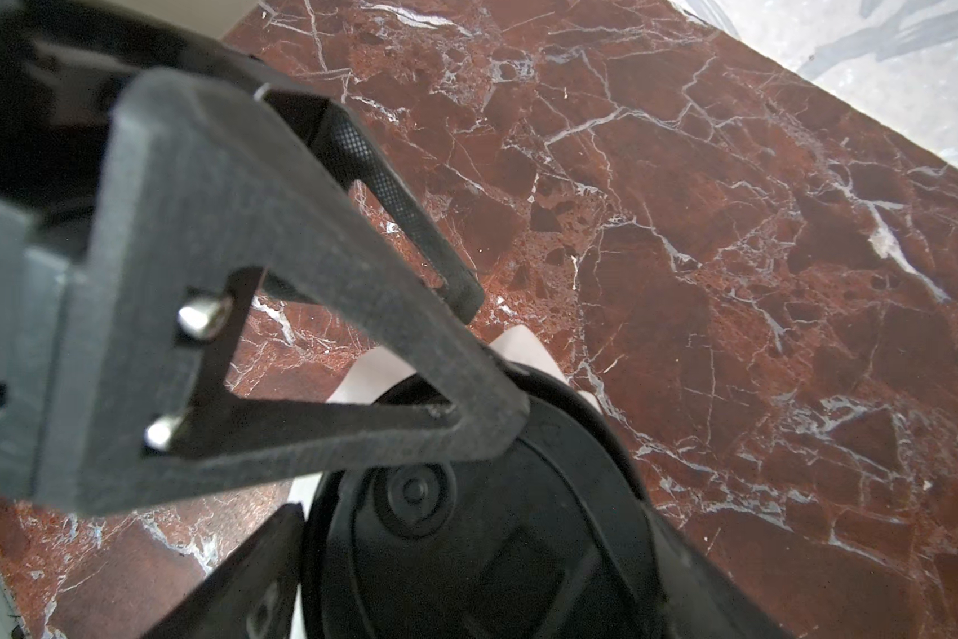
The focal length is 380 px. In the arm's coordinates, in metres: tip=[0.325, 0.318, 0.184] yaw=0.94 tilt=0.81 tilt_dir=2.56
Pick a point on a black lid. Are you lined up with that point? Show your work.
Black lid: at (506, 546)
Going straight down, the gripper lands at: (465, 520)
Offset right in the picture ≈ 0.010 m
Offset up in the picture ≈ -0.004 m
Picture right, in the arm's axes = (cos(yaw), sin(yaw)) = (cos(0.94), sin(0.94)) = (0.590, 0.808)
Picture up, in the arm's axes = (-sin(yaw), cos(yaw)) = (-0.808, 0.590)
Move = offset right × picture right + offset up × picture up = 0.010 × (0.590, 0.808) + (-0.004) × (-0.808, 0.590) = (0.009, 0.006) m
Goal = tip + move = (0.325, 0.318) + (0.009, 0.006) = (0.334, 0.324) m
Length of the move = √(0.009² + 0.006²) = 0.011 m
Lined up (within 0.02 m)? 0.011 < 0.02, so yes
